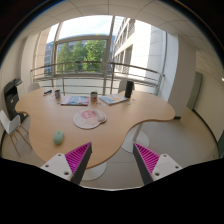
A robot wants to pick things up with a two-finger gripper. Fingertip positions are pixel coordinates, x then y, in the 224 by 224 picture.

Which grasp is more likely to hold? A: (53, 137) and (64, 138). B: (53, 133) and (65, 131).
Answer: A

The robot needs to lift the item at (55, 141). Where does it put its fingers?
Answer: [[52, 137], [65, 138]]

